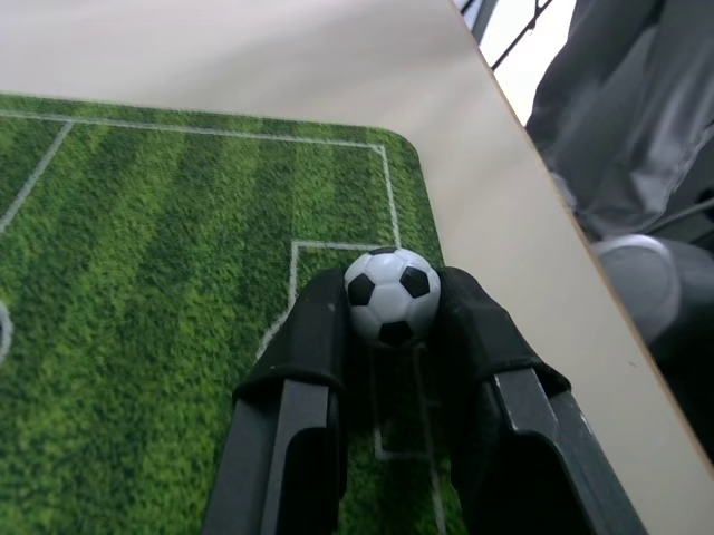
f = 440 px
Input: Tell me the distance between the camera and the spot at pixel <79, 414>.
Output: 92 millimetres.
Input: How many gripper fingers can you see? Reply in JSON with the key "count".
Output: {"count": 2}
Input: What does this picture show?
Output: It shows a robot gripper holding a miniature soccer ball over a mat printed to look like a soccer field.
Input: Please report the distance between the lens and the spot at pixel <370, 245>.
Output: 131 millimetres.
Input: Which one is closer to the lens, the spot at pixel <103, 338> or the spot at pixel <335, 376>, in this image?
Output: The spot at pixel <335, 376>.
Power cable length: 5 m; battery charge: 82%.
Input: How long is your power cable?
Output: The power cable is 5 m long.
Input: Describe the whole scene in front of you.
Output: Two dark gripper fingers are closed around a small black-and-white ball above a green mat printed with white sports field lines. The mat lies on a pale tabletop. Beyond the table's edge on the right, there is some blurry grey fabric and a grey rounded object.
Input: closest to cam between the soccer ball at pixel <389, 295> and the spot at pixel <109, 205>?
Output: The soccer ball at pixel <389, 295>.
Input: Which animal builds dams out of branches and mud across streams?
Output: The beaver
